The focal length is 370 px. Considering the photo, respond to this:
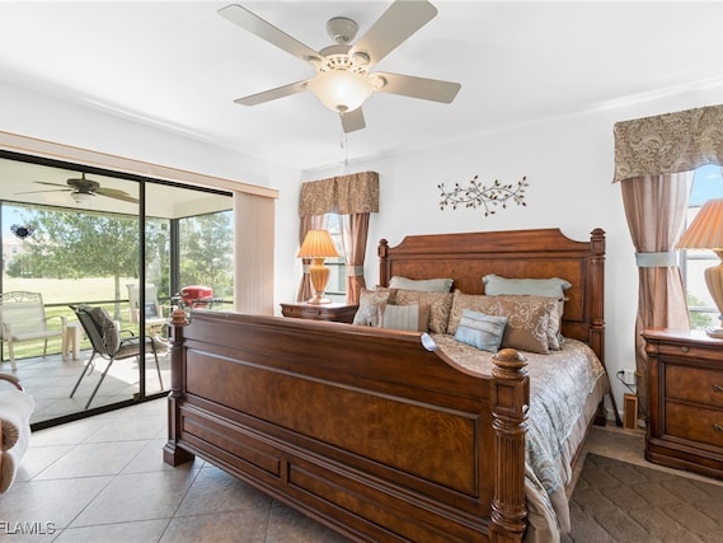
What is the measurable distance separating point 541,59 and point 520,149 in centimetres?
112

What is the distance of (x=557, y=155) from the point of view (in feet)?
10.3

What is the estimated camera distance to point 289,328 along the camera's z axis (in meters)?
1.79

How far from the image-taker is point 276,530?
5.88 ft

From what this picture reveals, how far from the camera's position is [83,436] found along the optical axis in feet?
9.32

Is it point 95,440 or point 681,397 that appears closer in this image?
point 681,397

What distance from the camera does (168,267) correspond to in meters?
3.79

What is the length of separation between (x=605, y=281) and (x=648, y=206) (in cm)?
64

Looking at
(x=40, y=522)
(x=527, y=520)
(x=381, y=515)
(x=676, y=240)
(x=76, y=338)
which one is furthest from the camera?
(x=76, y=338)

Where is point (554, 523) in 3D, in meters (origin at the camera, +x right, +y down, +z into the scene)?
(0.64, 0.83, 1.19)

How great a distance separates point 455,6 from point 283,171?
324cm

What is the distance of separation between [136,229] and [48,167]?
78cm

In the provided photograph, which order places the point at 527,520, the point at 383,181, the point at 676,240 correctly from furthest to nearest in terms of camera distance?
the point at 383,181 > the point at 676,240 > the point at 527,520

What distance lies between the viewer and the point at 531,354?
7.83 feet

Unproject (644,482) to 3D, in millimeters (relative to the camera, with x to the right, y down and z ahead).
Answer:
(1664, 1237, 2088)

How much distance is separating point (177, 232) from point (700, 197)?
4615mm

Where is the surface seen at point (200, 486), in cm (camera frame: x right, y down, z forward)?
(-94, 126, 218)

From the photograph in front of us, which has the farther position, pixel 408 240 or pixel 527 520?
pixel 408 240

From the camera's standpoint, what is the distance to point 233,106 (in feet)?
9.90

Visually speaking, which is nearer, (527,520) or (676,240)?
(527,520)

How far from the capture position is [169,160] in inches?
140

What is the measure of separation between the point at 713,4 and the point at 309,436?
2932 mm

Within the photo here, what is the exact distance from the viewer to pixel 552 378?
6.28 feet
